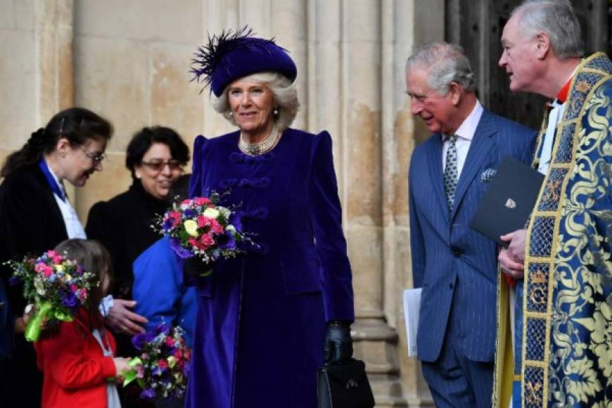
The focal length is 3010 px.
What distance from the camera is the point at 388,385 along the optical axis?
15562 millimetres

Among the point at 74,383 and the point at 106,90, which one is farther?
the point at 106,90

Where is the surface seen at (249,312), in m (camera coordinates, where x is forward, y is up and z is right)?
(11.12, -0.40, -0.21)

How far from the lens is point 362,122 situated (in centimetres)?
1585

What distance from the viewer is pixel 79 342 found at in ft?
40.0

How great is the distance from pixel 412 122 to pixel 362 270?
0.83 m

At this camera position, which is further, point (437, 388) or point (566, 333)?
point (437, 388)

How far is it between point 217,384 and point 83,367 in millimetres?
1107

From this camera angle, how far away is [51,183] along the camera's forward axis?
13.2 metres

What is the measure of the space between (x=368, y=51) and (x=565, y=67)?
549 centimetres

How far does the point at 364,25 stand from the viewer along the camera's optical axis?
15922 millimetres

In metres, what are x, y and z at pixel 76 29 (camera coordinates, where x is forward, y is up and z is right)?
(15.88, 0.92, -1.21)

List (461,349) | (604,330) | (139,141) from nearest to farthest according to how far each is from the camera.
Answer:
(604,330) < (461,349) < (139,141)

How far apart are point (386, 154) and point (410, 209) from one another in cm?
365

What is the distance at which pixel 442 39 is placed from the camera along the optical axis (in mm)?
16437

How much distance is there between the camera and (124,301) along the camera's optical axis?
1283cm

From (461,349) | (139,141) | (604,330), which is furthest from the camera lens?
(139,141)

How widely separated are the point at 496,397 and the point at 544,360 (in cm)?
95

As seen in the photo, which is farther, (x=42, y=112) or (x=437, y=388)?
(x=42, y=112)

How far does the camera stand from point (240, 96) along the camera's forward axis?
37.1 ft

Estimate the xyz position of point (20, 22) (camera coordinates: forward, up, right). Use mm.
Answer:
(15633, 944, -1481)

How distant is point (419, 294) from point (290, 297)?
1.16 metres

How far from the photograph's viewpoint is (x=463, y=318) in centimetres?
1147
